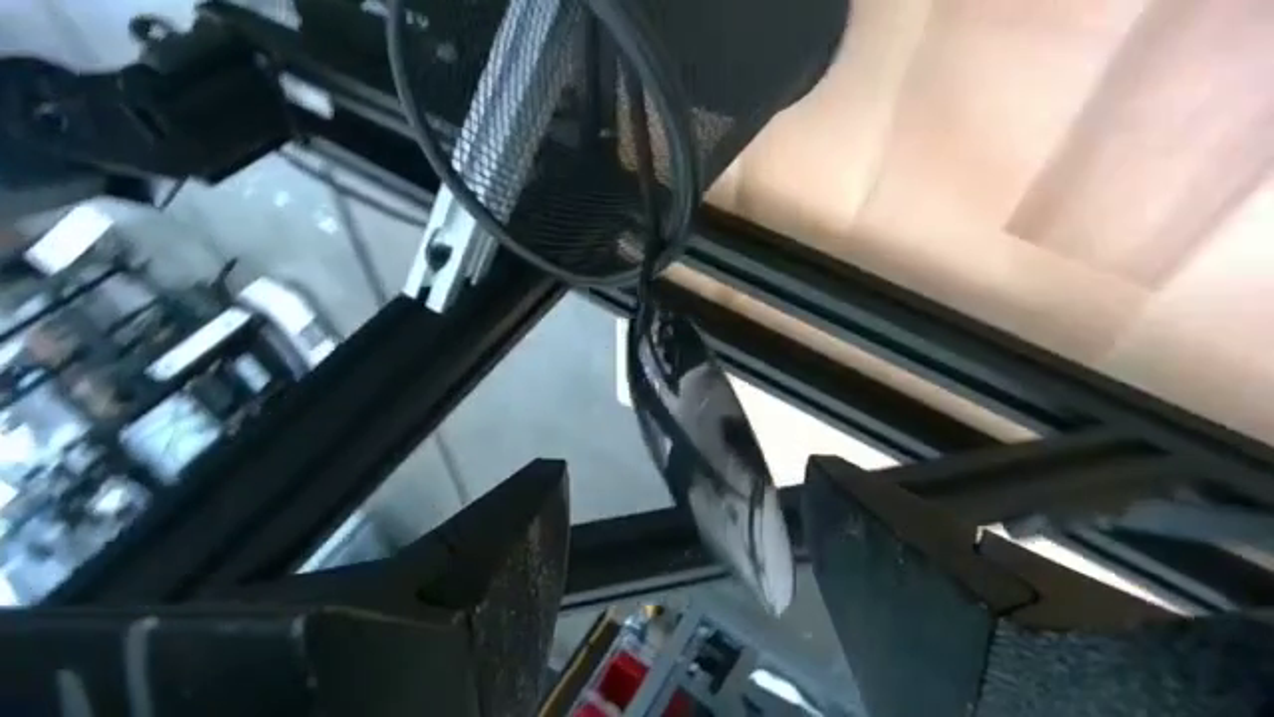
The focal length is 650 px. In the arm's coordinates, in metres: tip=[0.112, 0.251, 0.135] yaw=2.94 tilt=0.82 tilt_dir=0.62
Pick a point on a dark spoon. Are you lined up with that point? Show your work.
Dark spoon: at (701, 463)
Where the gripper would land, going straight down: (979, 90)
Gap right in the picture ≈ -0.002 m
Gap up in the picture ≈ -0.013 m
Picture right, in the arm's axes = (cos(yaw), sin(yaw)) = (cos(2.94), sin(2.94)) = (-0.980, 0.200)
Picture up, in the arm's axes = (-sin(yaw), cos(yaw)) = (-0.200, -0.980)
Move = gap right × picture right + gap up × picture up = -0.002 × (-0.980, 0.200) + (-0.013) × (-0.200, -0.980) = (0.005, 0.012) m
Target = tip + move = (0.112, 0.251) + (0.005, 0.012) = (0.117, 0.263) m
Distance to move = √(0.005² + 0.012²) = 0.013 m
Lined up (within 0.02 m)? 0.013 < 0.02, so yes
